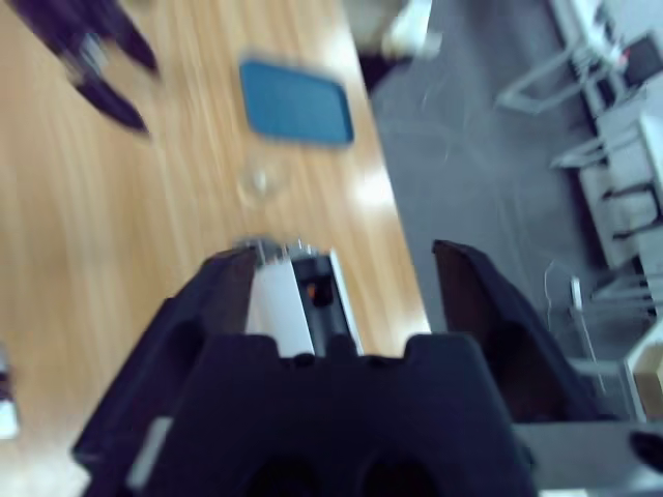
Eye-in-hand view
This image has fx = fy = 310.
Q: How far from the surface at (x=142, y=228) is the machine located at (x=286, y=300) in metres?
A: 0.28
Q: Work out how far the machine located at (x=286, y=300) is from the camera's viewpoint. [metres]
A: 0.33
Q: What's the distance from my viewpoint to the surface at (x=642, y=54) in metres?
A: 2.25
Q: Is the distance from the camera to the surface at (x=31, y=95) smaller than the distance from the camera to the surface at (x=628, y=168)? True or false?
A: true
